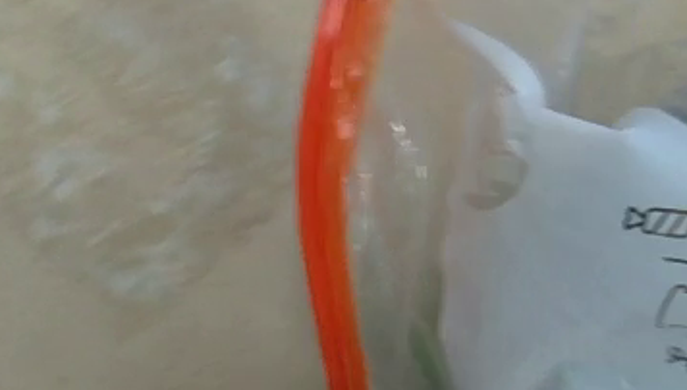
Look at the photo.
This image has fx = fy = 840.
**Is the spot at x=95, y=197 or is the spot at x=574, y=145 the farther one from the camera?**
The spot at x=95, y=197 is further.

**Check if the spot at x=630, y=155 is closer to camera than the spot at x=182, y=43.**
Yes

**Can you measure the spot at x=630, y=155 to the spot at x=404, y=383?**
Just about 95mm.

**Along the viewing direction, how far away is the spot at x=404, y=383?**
About 216mm.

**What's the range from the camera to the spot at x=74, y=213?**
The depth is 208mm.

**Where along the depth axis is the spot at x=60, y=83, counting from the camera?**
About 214mm.

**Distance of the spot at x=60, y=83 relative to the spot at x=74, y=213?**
The distance is about 33mm.

